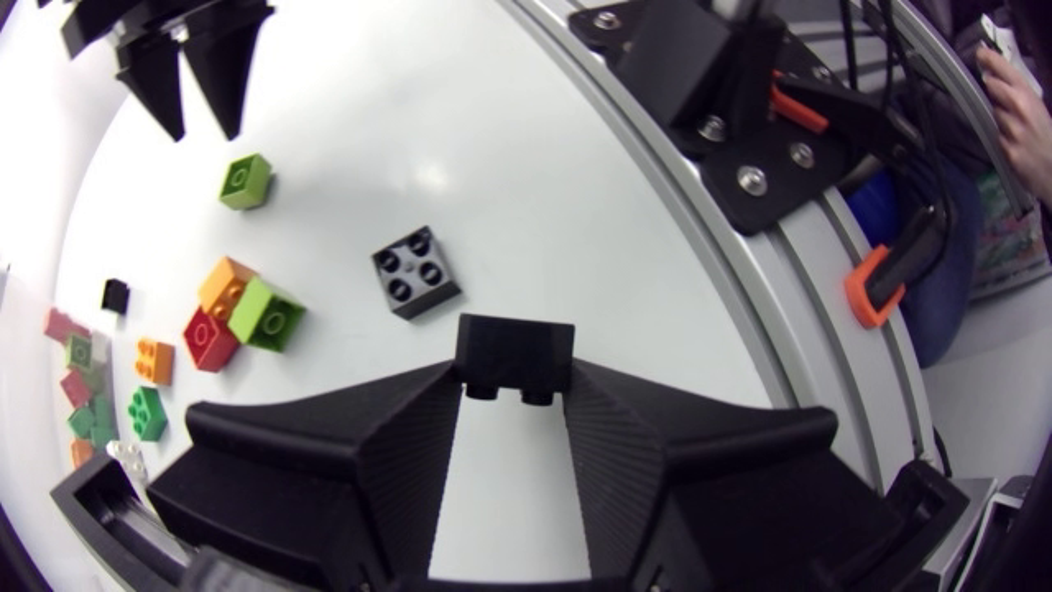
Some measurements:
The physical width of the dark grey four-stud brick at (416, 270) comes out to 3cm.
The dark grey four-stud brick at (416, 270) is at a depth of 16cm.
